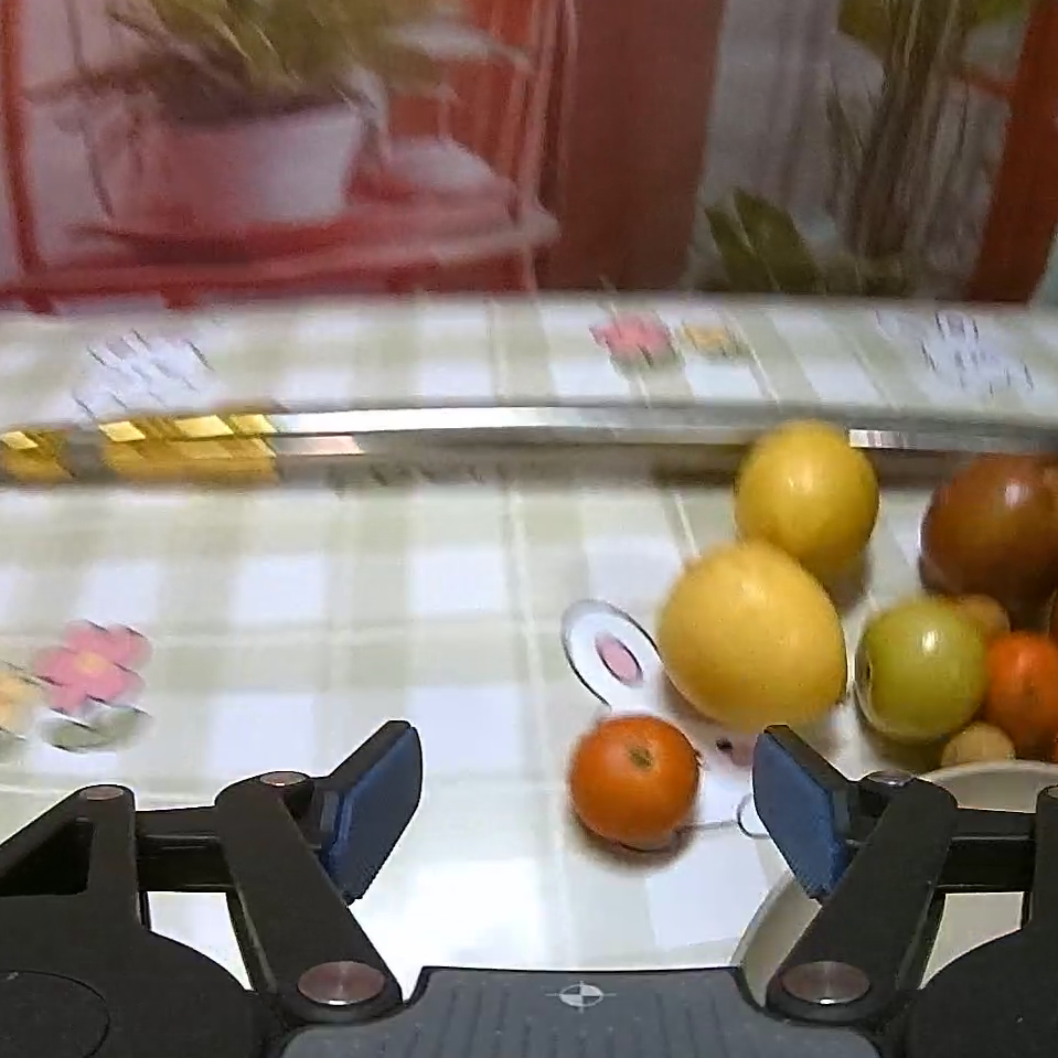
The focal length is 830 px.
How wide do my fingers need to spread to hold the tangerine? In inches, please. Just the number.
1.5
Does the tangerine or the metal rod sit farther from the camera?
metal rod
What's the depth of the desk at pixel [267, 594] in this frame? In inches, please. Just the number.
11.4
